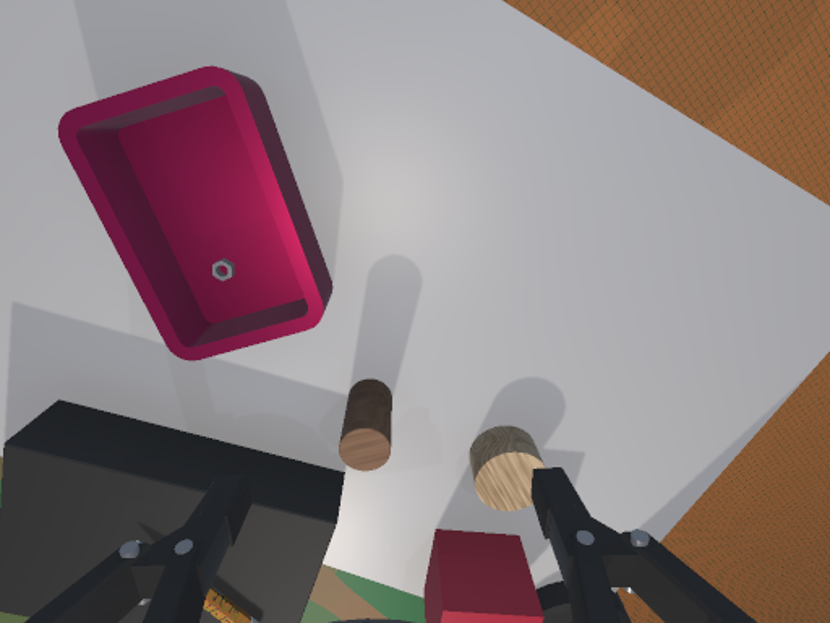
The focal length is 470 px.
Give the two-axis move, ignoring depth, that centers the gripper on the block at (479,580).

0.048 meters to the right / 0.140 meters down

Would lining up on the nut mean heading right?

no

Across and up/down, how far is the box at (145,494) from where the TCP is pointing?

0.134 meters to the left / 0.064 meters down

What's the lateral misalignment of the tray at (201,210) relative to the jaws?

0.098 meters to the left

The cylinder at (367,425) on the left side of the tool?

yes

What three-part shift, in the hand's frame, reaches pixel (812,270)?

0.230 meters to the right / 0.044 meters up / 0.120 meters forward

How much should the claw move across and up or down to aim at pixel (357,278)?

0.022 meters to the left / 0.041 meters up

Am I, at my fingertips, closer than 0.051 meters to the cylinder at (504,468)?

no

